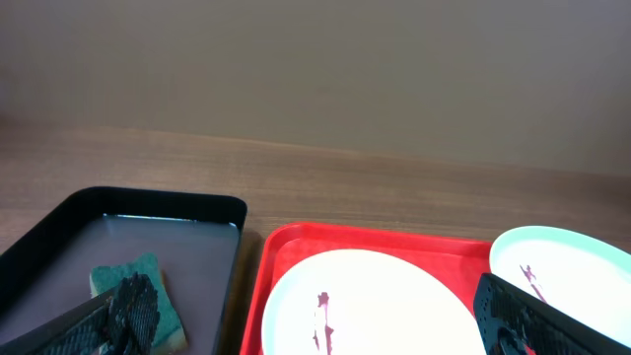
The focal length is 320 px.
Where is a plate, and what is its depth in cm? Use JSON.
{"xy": [358, 304], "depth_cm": 30.2}
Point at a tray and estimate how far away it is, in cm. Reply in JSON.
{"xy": [452, 257], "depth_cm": 38.0}
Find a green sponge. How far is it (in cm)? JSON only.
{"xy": [170, 323], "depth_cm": 23.7}
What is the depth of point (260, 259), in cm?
32.0
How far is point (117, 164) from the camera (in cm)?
48.1
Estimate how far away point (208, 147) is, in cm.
56.8
